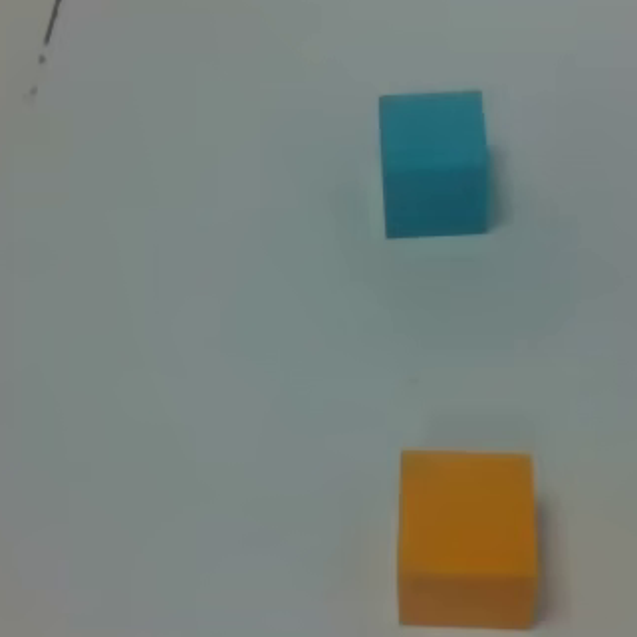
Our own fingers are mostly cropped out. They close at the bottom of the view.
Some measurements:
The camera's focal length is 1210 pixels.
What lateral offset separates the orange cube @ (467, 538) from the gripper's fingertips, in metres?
right 0.043 m
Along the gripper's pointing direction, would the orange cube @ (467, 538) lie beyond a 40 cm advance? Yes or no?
no
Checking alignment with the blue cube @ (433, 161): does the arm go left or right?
right
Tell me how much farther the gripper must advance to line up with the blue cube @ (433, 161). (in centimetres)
33.0 cm
